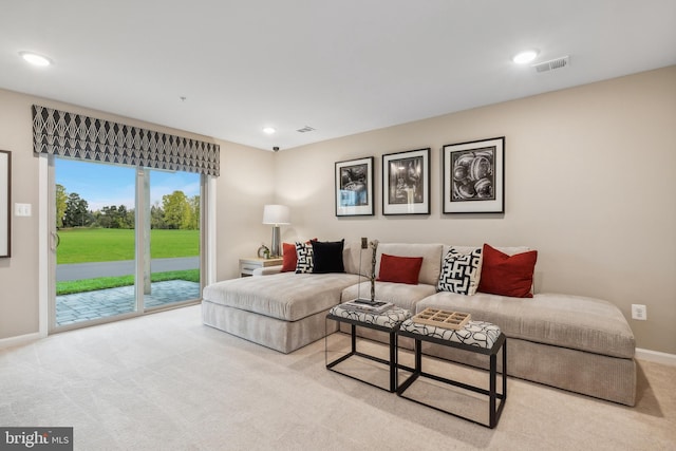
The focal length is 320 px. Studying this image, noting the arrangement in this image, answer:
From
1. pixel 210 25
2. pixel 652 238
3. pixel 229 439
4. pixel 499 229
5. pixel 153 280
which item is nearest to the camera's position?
pixel 229 439

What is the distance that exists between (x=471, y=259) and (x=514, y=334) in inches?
33.4

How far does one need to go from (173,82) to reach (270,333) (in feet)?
8.26

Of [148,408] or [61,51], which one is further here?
[61,51]

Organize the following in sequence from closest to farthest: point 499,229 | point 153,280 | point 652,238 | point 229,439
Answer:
1. point 229,439
2. point 652,238
3. point 499,229
4. point 153,280

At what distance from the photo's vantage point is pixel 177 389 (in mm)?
2262

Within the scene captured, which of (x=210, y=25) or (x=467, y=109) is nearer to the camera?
(x=210, y=25)

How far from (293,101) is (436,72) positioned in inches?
59.4

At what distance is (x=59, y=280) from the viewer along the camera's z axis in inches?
137

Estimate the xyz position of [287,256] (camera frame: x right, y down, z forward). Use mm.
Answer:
(-701, 428, 4402)

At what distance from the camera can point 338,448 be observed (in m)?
1.66

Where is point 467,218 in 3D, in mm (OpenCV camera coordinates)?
(1500, -86, 3652)

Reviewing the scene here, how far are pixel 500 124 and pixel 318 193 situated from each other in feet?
8.88

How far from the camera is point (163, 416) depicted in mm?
1941

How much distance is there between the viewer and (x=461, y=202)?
12.0ft

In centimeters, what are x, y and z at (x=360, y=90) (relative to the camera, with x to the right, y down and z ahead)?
(23, -135, 314)

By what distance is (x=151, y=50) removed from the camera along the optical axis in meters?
2.39

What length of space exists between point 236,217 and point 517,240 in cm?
397

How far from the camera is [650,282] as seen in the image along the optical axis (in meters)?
2.70

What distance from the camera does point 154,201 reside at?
168 inches

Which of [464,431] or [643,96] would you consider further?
[643,96]

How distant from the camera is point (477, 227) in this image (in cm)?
358

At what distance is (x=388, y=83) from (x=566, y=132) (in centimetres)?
180
